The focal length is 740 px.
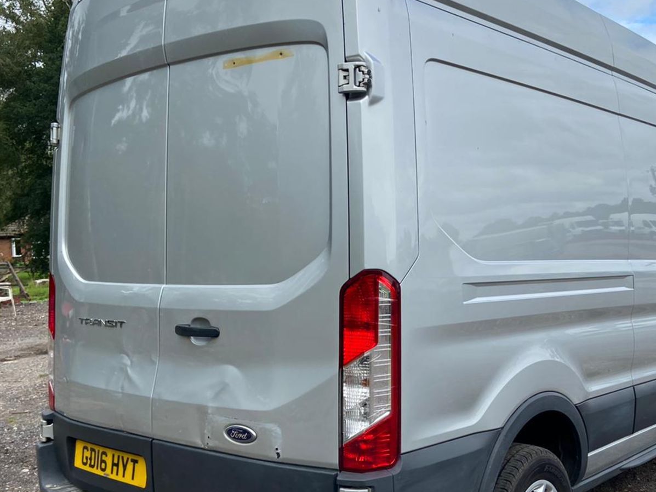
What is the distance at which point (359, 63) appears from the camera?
239 cm

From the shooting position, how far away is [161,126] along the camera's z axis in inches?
117

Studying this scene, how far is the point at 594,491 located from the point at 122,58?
3.57m

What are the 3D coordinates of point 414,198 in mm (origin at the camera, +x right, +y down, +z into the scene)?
(289, -157, 2470)

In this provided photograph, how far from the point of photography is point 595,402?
131 inches

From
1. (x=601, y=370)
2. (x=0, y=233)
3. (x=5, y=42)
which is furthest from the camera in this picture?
(x=0, y=233)

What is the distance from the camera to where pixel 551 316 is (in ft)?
9.96

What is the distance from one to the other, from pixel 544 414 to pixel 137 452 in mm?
1655

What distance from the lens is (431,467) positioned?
8.03 feet

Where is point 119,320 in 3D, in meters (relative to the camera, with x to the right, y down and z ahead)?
(-0.84, 0.31, 3.07)

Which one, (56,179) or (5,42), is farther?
(5,42)

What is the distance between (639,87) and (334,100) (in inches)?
91.0

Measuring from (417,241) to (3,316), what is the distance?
48.9 feet

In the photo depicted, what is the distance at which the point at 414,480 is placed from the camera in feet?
7.84

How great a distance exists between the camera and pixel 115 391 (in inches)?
120

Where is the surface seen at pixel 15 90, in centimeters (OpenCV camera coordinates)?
(-1297, -647, 3248)

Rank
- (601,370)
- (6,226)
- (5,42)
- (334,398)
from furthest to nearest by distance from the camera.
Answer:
(6,226), (5,42), (601,370), (334,398)

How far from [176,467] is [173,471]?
0.02 m

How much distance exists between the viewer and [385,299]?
2.34 meters

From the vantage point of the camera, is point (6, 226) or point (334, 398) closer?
point (334, 398)

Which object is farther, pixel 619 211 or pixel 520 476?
pixel 619 211

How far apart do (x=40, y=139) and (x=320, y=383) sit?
3066 centimetres

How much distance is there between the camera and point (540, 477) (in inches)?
116
